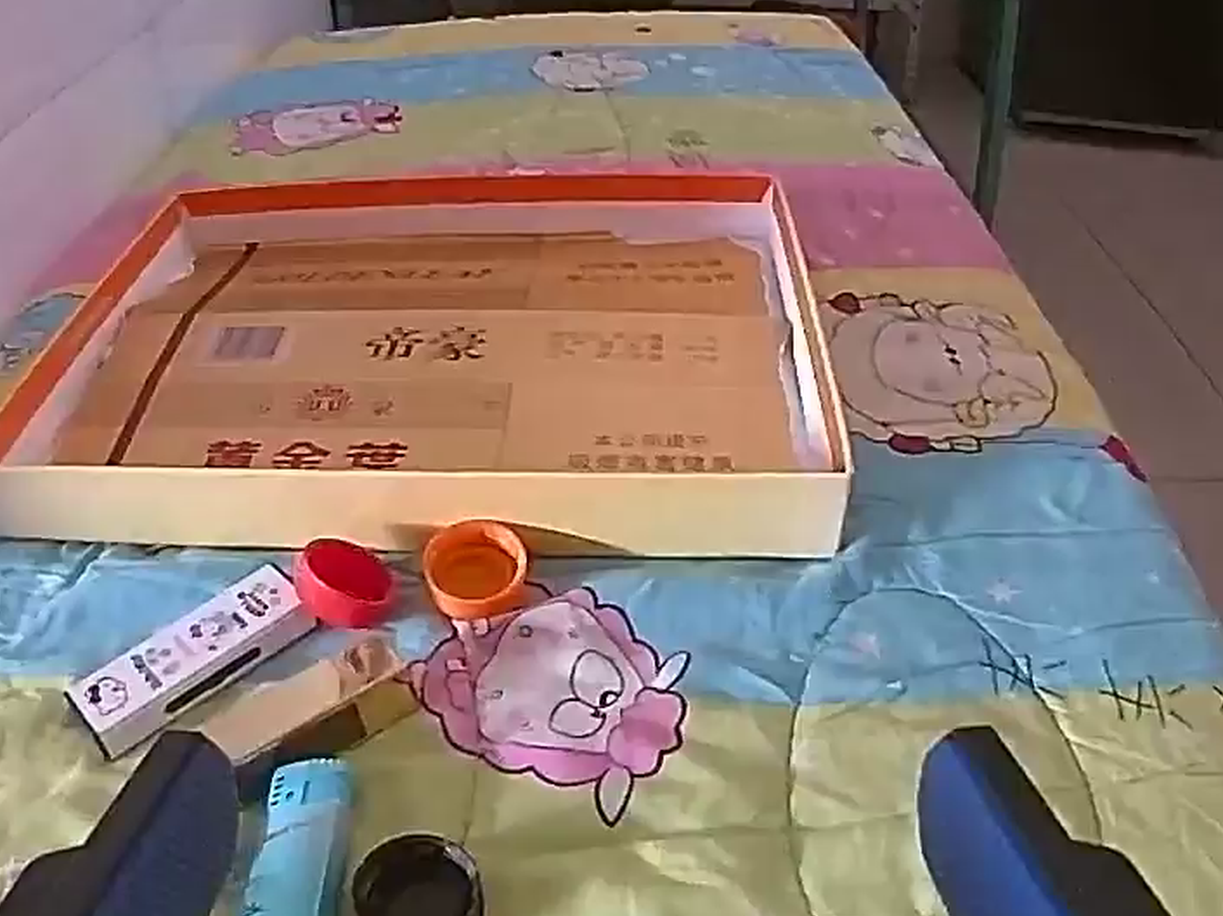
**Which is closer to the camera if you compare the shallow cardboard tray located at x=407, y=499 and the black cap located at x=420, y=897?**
Should be the black cap.

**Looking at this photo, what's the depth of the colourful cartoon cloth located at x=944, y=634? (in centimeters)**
About 30.2 centimeters.

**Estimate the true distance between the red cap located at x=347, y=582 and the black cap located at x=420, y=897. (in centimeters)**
They're about 10.2 centimeters apart.

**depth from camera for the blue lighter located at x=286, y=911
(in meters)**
That's 0.225 meters.

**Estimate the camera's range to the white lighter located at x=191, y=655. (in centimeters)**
About 29.1 centimeters from the camera.

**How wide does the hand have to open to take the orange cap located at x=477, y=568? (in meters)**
0.034 meters or so.

